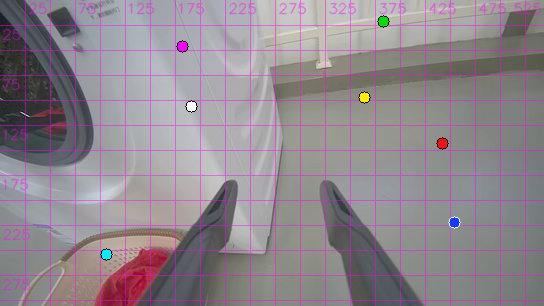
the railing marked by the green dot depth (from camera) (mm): 791
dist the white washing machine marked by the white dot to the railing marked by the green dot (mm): 908
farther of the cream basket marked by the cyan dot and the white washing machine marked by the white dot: cream basket
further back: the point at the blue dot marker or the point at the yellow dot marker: point at the yellow dot marker
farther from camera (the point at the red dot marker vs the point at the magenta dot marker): point at the red dot marker
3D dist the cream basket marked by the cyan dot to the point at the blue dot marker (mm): 699
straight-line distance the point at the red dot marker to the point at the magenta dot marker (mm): 656
